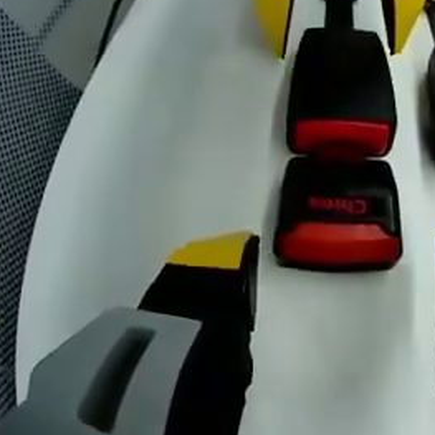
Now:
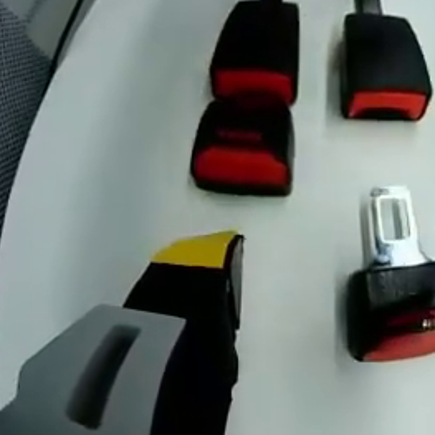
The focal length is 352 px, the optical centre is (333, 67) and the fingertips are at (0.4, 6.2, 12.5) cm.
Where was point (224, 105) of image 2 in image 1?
[306, 161]
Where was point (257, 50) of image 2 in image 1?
[339, 93]
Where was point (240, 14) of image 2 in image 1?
[310, 45]
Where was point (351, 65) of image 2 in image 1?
out of view
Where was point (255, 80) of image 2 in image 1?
[343, 131]
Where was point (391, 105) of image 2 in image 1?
out of view
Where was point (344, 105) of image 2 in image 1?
out of view
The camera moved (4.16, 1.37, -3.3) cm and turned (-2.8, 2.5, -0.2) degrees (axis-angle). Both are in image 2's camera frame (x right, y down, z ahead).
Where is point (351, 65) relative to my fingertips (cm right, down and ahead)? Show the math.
In image 1: out of view, so can't triangulate
Depth: about 19.8 cm
Right of the camera = (x - centre x) * depth / focal length = (351 - 333) * 19.8 / 352 = 1.0 cm
Down from the camera = (y - centre y) * depth / focal length = (65 - 67) * 19.8 / 352 = -0.1 cm
Offset = (right, down, depth) - fingertips = (1.0, -0.1, 19.8) - (0.4, 6.2, 12.5) = (0.6, -6.3, 7.3) cm
Between the fingers? no
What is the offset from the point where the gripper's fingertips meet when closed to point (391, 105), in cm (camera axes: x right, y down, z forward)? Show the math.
In image 1: out of view, so can't triangulate
Depth: about 19.6 cm
Right of the camera = (x - centre x) * depth / focal length = (391 - 333) * 19.6 / 352 = 3.2 cm
Down from the camera = (y - centre y) * depth / focal length = (105 - 67) * 19.6 / 352 = 2.1 cm
Offset = (right, down, depth) - fingertips = (3.2, 2.1, 19.6) - (0.4, 6.2, 12.5) = (2.8, -4.1, 7.1) cm
Between the fingers? no
